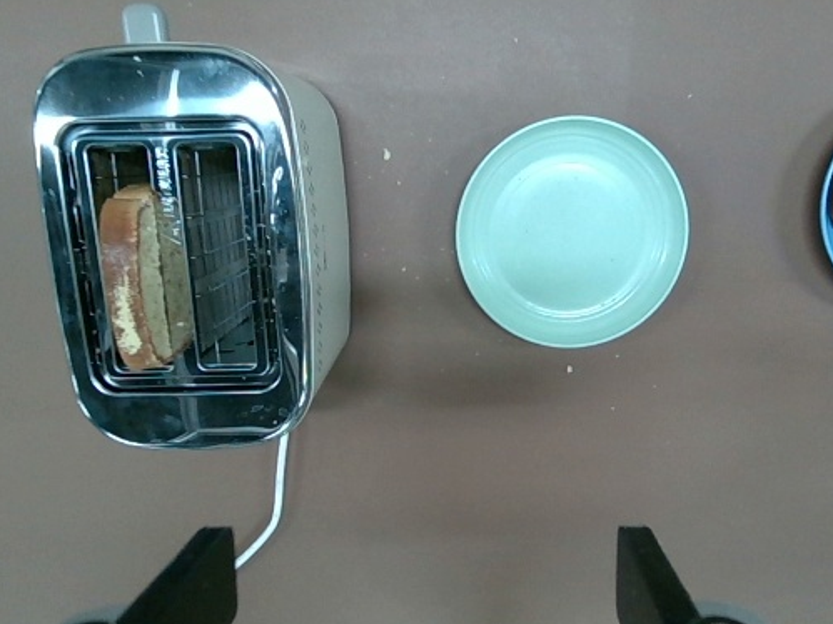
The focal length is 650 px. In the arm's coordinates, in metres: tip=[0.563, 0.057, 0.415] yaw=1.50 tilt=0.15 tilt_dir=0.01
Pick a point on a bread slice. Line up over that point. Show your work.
Bread slice: at (142, 256)
Where the gripper would land: (452, 252)
Error right in the image ≈ -0.165 m
Error up in the image ≈ 0.039 m
Image right, in the arm's axes = (cos(yaw), sin(yaw)) = (cos(1.50), sin(1.50)) = (0.071, 0.997)
Image up, in the arm's axes = (-sin(yaw), cos(yaw)) = (-0.997, 0.071)
Move = error right × image right + error up × image up = -0.165 × (0.071, 0.997) + 0.039 × (-0.997, 0.071) = (-0.051, -0.162) m
Goal = tip + move = (0.563, 0.057) + (-0.051, -0.162) = (0.512, -0.105) m
Distance to move = √((-0.051)² + (-0.162)²) = 0.170 m
Lined up already (within 0.02 m)? 0.170 ≥ 0.02, so no
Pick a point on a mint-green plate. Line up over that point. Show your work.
Mint-green plate: at (573, 229)
Where the gripper would land: (452, 252)
Error right in the image ≈ 0.107 m
Error up in the image ≈ 0.020 m
Image right, in the arm's axes = (cos(yaw), sin(yaw)) = (cos(1.50), sin(1.50)) = (0.071, 0.997)
Image up, in the arm's axes = (-sin(yaw), cos(yaw)) = (-0.997, 0.071)
Move = error right × image right + error up × image up = 0.107 × (0.071, 0.997) + 0.020 × (-0.997, 0.071) = (-0.012, 0.108) m
Goal = tip + move = (0.563, 0.057) + (-0.012, 0.108) = (0.551, 0.165) m
Distance to move = √((-0.012)² + 0.108²) = 0.109 m
Lined up already (within 0.02 m)? 0.109 ≥ 0.02, so no
